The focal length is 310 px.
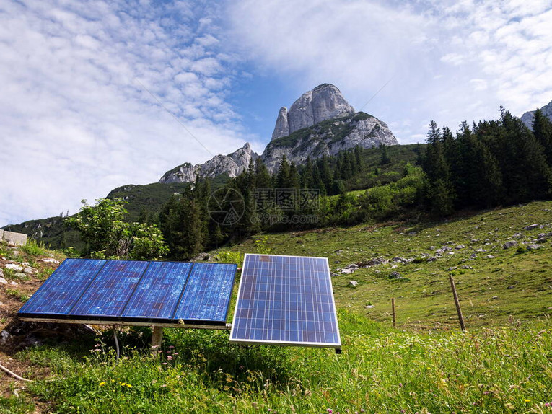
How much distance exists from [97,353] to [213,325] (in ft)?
9.51

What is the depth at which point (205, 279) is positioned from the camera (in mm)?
9009

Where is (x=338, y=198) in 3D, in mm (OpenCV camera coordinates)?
(15261, -1982, 78479)

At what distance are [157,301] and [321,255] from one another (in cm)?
4076

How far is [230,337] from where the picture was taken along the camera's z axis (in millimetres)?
6985

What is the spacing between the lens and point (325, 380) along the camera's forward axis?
21.8 feet

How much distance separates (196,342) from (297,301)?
3091 mm

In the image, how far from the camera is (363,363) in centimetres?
725

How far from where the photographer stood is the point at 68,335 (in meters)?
8.48

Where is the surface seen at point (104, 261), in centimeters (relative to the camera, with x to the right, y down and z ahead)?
(-538, 172, 964)

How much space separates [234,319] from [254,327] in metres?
0.55

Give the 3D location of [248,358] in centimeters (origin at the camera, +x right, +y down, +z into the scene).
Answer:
(-71, 385, 794)

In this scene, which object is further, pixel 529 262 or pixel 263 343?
pixel 529 262

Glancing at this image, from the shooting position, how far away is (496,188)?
56.8 metres

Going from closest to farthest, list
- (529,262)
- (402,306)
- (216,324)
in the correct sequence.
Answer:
1. (216,324)
2. (402,306)
3. (529,262)

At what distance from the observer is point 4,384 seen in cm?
612

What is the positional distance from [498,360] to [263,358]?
4957mm

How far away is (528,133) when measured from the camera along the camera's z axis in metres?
64.3

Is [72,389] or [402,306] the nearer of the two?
[72,389]

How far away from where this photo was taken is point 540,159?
186 ft

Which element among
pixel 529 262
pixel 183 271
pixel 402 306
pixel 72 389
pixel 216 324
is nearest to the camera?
pixel 72 389

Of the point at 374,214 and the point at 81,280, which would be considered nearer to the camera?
the point at 81,280

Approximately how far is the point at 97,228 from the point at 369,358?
589 inches
